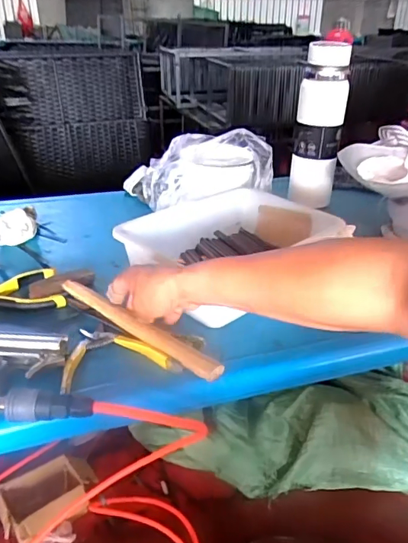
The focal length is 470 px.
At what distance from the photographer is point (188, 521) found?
84.7cm

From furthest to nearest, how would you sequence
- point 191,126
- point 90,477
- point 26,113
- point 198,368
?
point 191,126 > point 26,113 > point 90,477 > point 198,368

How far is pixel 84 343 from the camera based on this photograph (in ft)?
1.728

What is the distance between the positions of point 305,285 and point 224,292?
80 millimetres

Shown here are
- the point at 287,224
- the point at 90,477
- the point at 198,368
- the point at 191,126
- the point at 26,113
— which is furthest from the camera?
the point at 191,126

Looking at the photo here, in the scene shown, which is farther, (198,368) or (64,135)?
(64,135)

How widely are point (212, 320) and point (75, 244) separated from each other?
311 mm

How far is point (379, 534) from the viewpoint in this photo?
82.3 centimetres

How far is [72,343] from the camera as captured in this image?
1.716 ft

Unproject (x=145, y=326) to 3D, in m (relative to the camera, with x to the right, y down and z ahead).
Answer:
(-0.066, 0.062, 0.525)

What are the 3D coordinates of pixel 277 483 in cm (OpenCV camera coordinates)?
(14.5, 41.6, 90.7)

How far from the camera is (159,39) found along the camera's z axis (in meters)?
2.307

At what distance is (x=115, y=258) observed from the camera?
2.329 ft

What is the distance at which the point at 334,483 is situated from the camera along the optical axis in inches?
35.91

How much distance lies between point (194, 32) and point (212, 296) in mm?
2391

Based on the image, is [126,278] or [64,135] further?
[64,135]

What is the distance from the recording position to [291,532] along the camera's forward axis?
2.689ft

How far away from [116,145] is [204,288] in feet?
5.839

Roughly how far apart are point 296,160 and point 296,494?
2.071 feet

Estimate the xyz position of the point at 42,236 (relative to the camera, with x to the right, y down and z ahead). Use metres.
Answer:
(-0.266, -0.057, 0.780)

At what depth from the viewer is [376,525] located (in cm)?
83.4

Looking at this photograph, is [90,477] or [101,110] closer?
[90,477]

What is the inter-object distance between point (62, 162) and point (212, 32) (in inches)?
48.15
